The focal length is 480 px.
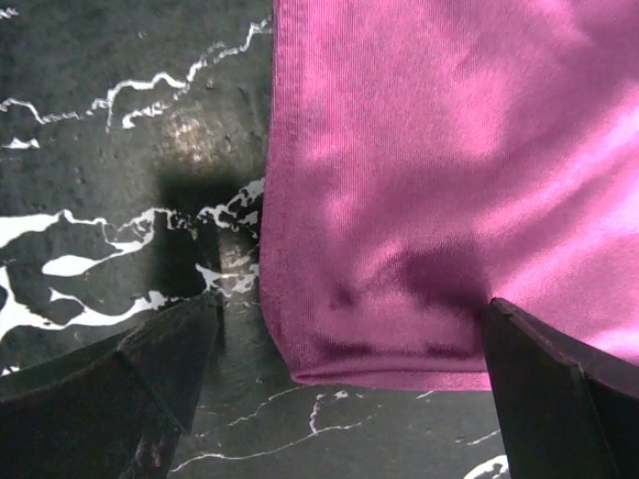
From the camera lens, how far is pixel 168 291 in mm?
156

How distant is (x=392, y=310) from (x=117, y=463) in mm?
87

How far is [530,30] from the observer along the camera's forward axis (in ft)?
0.444

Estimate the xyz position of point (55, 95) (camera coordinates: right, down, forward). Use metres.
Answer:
(-0.073, -0.040, 0.142)

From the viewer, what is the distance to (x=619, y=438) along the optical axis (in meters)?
0.064

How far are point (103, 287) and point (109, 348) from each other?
0.187 feet

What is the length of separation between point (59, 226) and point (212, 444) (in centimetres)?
8.8

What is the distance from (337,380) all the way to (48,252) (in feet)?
0.317

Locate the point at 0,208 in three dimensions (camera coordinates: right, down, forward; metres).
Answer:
(-0.093, -0.009, 0.149)

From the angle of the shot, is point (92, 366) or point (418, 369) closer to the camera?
point (92, 366)

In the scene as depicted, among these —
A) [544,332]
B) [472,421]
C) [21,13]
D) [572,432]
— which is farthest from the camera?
[472,421]

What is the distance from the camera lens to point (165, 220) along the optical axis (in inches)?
5.94

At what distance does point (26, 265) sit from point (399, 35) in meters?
0.131

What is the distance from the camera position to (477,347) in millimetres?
153

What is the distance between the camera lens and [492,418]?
0.170 metres

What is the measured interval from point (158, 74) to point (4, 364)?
0.104 m

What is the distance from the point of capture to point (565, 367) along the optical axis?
0.270 ft

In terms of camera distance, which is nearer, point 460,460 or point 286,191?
point 286,191

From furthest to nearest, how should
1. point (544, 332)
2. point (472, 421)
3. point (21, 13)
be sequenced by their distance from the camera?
1. point (472, 421)
2. point (21, 13)
3. point (544, 332)

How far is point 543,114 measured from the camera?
140mm

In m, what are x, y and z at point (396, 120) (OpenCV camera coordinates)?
(0.023, -0.035, 0.141)

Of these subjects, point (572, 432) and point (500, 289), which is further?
point (500, 289)

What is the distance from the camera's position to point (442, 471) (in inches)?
6.89
